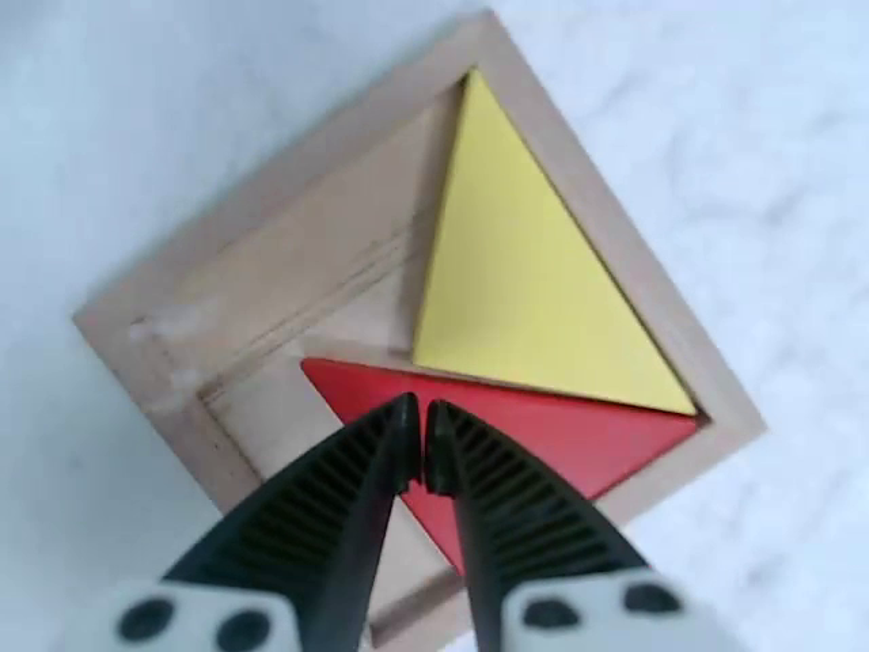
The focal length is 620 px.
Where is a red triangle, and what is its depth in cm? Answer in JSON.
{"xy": [570, 433], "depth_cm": 16.8}
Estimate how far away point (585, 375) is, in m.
0.165
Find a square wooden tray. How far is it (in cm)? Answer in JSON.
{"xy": [630, 272], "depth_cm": 16.7}
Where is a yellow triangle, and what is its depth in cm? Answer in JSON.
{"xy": [523, 285], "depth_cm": 16.3}
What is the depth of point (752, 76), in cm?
16.6
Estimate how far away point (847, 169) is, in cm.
16.9
